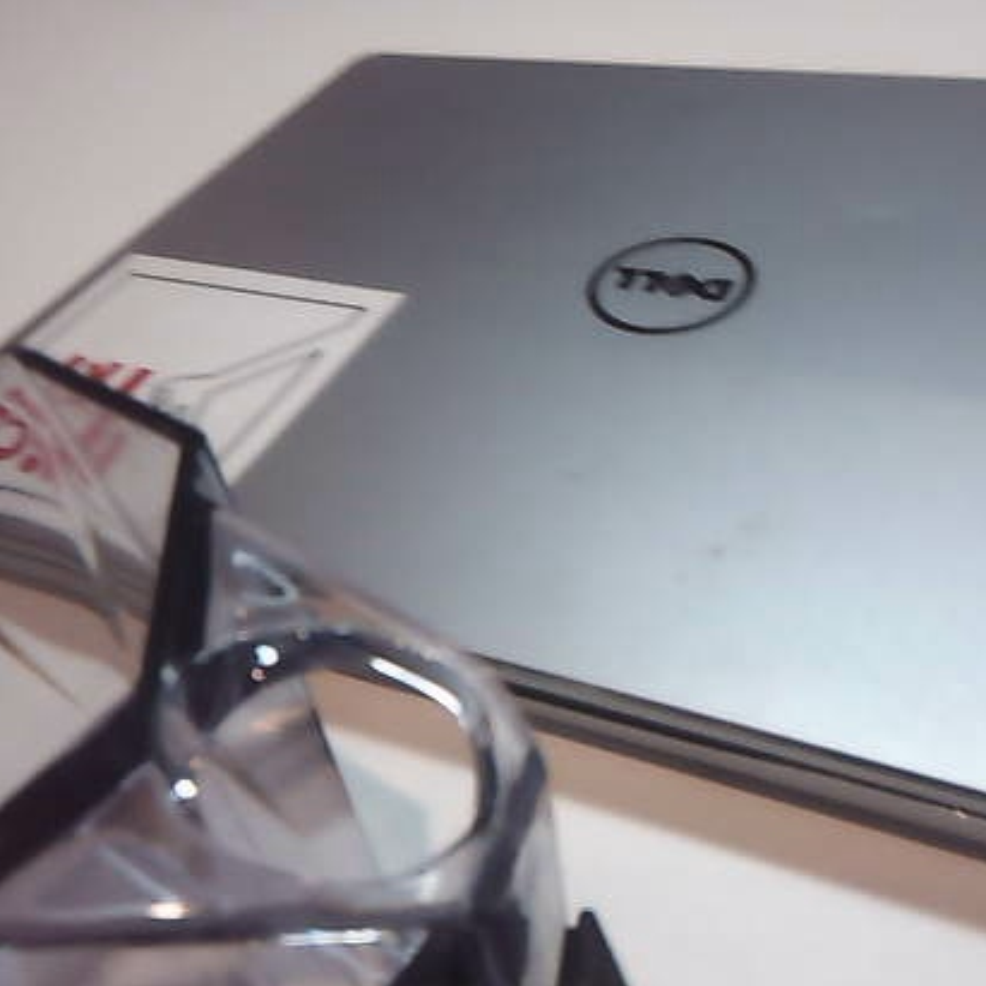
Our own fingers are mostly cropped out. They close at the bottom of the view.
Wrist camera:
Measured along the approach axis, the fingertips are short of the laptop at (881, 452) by 12.5 centimeters.
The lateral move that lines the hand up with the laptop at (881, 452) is 5.5 centimeters right.
